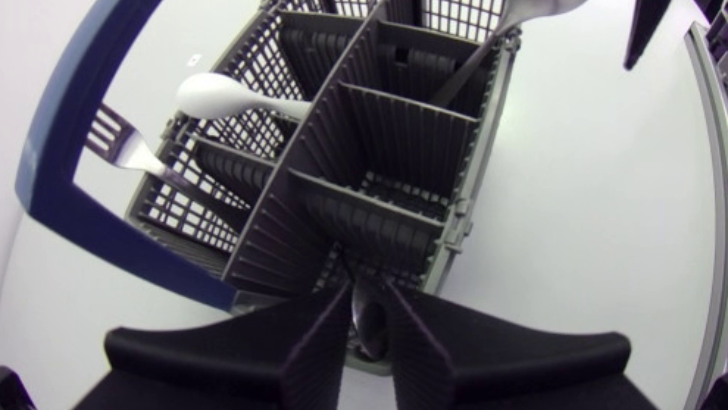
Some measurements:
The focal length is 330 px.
The white spoon at (228, 97) is at a depth of 16 centimetres.
A string stretched from the white spoon at (228, 97) to the fork at (128, 147) would measure 6 centimetres.
As far as I can tell, point (169, 353) is 4 centimetres from the camera.
In camera coordinates, point (197, 94) has a depth of 15 centimetres.
In the real scene, point (374, 235) and point (612, 391) are separated by 12 centimetres, point to point.
Measured point to point, point (169, 353) and point (624, 121) are 35 centimetres apart.
